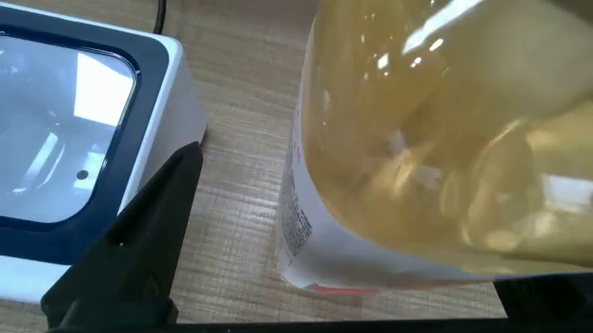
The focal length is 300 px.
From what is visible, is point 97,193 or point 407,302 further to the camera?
point 407,302

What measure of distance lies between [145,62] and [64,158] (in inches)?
1.85

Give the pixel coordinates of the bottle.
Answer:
[435,139]

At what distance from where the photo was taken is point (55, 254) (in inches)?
3.70

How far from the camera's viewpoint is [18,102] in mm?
112

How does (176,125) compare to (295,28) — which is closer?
(176,125)

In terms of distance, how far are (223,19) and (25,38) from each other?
0.14 metres

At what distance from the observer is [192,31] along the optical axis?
0.22 meters

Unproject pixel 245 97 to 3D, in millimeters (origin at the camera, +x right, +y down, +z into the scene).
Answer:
(-32, -46, 201)

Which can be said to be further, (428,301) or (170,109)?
(428,301)

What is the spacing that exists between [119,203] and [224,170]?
80 mm

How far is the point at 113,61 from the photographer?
4.82 inches

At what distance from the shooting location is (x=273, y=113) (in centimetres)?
19.9

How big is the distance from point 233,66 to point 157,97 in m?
0.10

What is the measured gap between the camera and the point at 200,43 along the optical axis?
0.21 meters

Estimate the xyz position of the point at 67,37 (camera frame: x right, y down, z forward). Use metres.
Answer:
(-0.091, -0.052, 0.121)

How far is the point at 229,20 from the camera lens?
23.0cm

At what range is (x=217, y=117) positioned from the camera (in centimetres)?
19.2
